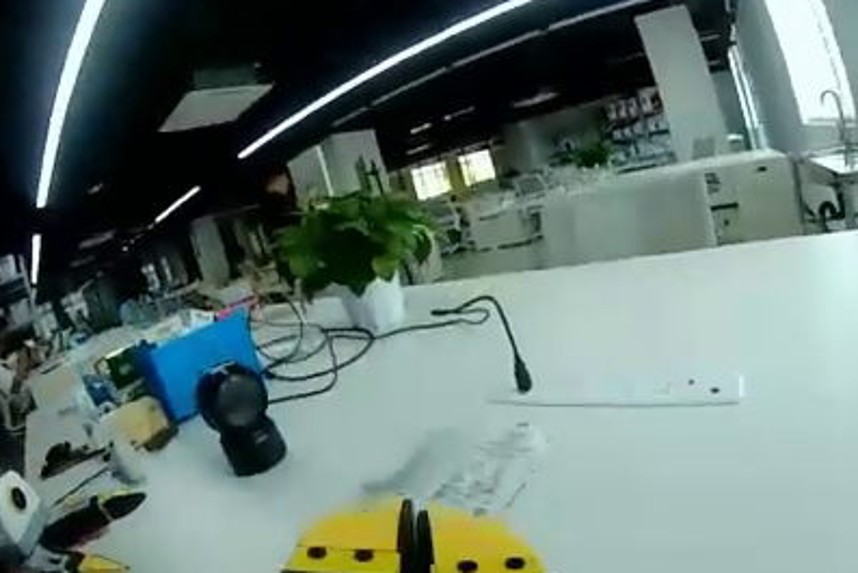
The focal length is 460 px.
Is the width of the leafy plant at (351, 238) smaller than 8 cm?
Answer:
No.
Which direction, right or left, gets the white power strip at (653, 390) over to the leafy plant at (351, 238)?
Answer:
left
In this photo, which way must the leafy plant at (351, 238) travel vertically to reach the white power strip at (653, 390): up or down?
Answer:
down
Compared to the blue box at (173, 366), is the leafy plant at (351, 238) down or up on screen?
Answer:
up
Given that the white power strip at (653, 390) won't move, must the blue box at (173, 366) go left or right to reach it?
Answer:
right
